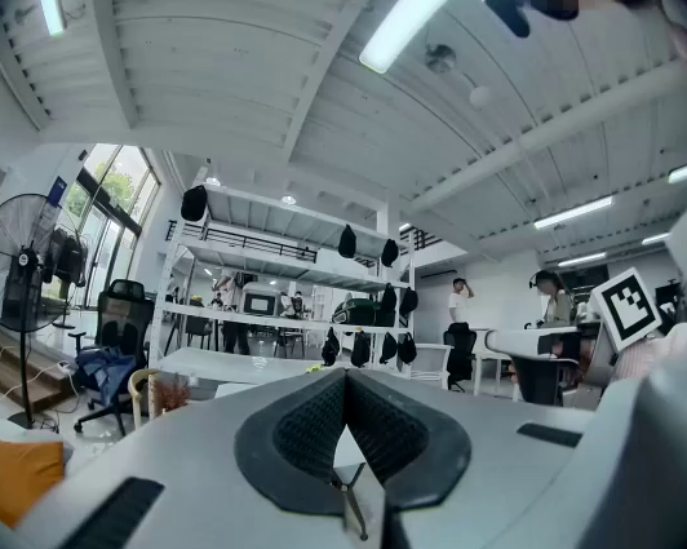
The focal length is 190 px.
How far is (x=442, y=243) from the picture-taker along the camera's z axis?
4.43 meters

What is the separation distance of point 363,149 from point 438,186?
113.3 centimetres

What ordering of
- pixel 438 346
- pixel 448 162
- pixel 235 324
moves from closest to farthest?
pixel 438 346 → pixel 448 162 → pixel 235 324

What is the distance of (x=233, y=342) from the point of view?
2.42m

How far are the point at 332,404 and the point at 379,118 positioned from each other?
218.1 cm

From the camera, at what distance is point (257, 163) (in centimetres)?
188.5

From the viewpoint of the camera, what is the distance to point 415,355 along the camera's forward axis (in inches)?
63.16

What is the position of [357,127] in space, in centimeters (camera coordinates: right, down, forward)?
(14.0, -148.4, 169.0)

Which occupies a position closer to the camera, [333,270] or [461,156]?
[333,270]

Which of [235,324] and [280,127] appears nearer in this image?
[280,127]

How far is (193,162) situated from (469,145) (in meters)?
6.11

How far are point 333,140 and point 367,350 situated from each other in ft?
6.87

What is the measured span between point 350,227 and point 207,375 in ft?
4.79

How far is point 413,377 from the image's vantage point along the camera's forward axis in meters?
1.67

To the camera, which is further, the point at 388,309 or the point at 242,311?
the point at 388,309

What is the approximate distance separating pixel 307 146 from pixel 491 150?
2065mm

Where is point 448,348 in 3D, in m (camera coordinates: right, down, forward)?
(1.005, 0.702, 1.667)

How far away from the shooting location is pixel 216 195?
1.24 meters

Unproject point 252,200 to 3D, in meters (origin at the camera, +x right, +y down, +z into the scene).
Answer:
(-0.653, -0.532, 1.277)

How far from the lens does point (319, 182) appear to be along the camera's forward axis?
2.19 meters

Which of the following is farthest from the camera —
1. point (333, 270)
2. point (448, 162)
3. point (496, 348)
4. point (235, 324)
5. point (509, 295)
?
point (509, 295)

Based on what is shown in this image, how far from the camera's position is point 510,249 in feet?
12.02

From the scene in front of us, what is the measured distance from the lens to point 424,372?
1720mm
